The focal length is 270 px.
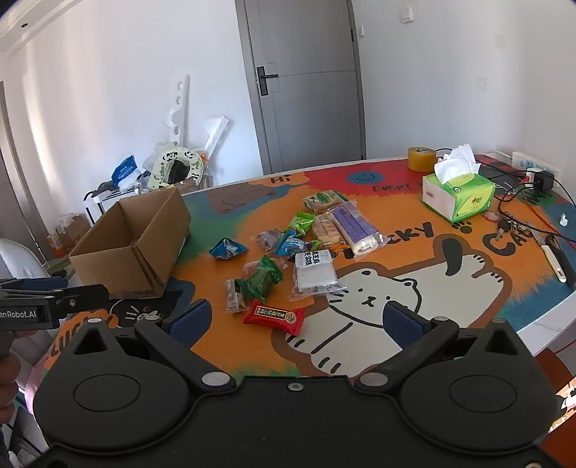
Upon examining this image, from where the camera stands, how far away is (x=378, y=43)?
136.6 cm

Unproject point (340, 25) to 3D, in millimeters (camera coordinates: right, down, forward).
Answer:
(349, -1654, 1598)

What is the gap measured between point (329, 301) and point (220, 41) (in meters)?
2.06

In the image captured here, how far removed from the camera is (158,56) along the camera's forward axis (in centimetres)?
153.3

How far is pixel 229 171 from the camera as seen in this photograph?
2.14m

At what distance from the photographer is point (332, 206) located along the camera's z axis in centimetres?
53.0

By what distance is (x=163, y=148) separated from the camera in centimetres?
165.7

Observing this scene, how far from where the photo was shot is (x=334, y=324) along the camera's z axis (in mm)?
308

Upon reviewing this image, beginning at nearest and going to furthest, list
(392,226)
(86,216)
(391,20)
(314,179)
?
(392,226), (314,179), (391,20), (86,216)

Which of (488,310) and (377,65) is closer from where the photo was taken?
(488,310)

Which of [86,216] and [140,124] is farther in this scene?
[86,216]

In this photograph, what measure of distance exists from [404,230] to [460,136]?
0.83 meters

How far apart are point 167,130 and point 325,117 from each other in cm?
128.1

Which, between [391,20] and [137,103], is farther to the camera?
[137,103]

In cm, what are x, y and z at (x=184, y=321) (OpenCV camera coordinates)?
(-4.8, 3.6, 10.5)

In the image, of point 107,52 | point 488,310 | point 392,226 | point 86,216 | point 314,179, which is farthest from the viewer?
point 86,216

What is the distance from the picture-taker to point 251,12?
1.48 m

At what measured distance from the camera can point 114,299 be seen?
15.08 inches

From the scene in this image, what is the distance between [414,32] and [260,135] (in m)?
1.39

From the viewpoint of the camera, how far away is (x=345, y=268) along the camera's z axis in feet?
1.27

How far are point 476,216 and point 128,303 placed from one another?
25.88 inches

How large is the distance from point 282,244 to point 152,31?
218.0cm

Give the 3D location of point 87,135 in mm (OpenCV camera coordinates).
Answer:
(-1840, -898, 1728)
